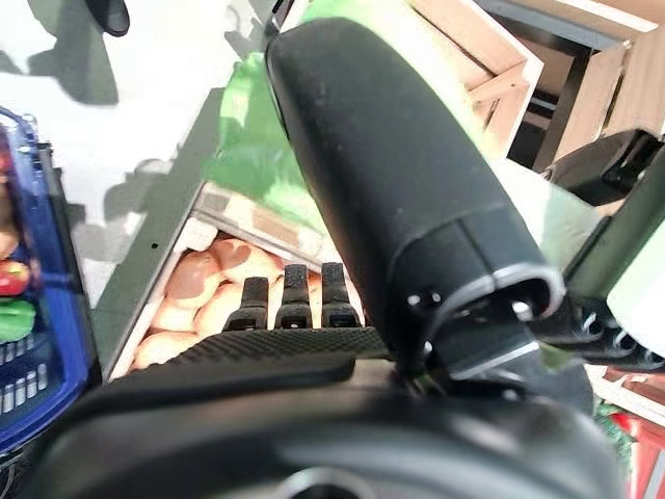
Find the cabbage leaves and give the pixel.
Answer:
(254,135)

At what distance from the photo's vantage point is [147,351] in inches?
13.42

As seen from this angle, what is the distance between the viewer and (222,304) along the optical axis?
36.7 centimetres
